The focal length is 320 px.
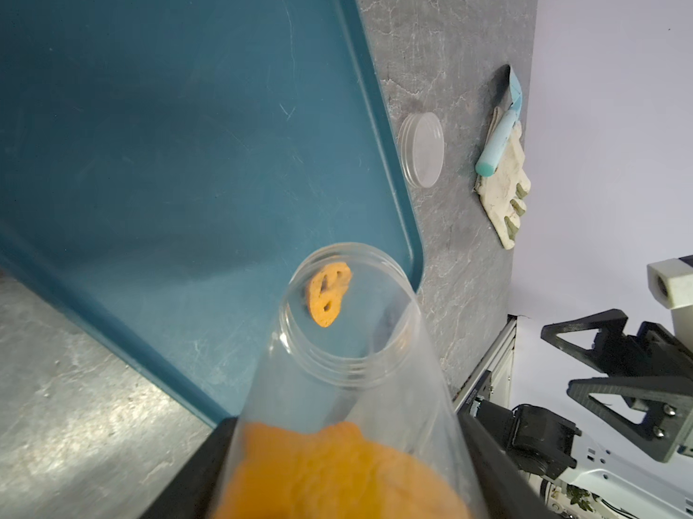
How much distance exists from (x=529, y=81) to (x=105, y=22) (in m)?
0.69

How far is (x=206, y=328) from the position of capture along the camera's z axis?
161mm

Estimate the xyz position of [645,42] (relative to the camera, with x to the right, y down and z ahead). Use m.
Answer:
(0.500, -0.341, 0.537)

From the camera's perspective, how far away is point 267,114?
6.73 inches

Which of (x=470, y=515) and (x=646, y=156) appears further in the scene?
(x=646, y=156)

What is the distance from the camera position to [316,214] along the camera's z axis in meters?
0.21

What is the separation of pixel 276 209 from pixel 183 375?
9.5 centimetres

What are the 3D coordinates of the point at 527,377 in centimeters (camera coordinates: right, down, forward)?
(45.7, 27.9, 81.3)

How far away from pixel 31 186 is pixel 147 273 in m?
0.05

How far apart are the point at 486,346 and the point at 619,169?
1.286 feet

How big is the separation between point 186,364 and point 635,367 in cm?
38.0

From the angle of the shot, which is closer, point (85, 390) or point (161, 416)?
point (85, 390)

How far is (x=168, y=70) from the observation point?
0.433ft

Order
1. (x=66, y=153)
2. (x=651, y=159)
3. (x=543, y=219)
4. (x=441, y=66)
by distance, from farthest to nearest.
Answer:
(x=543, y=219)
(x=651, y=159)
(x=441, y=66)
(x=66, y=153)

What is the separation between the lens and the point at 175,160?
0.455 ft

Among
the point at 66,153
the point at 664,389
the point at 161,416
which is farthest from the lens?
the point at 664,389

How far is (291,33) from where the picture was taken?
17.6cm

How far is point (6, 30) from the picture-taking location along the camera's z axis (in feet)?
0.31

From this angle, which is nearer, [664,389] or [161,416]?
[161,416]

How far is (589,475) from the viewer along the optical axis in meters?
0.43

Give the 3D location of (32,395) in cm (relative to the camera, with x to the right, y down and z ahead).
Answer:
(-11.7, 4.7, 11.5)

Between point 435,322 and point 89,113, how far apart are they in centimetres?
37.3

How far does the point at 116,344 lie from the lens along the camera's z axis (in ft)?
0.42
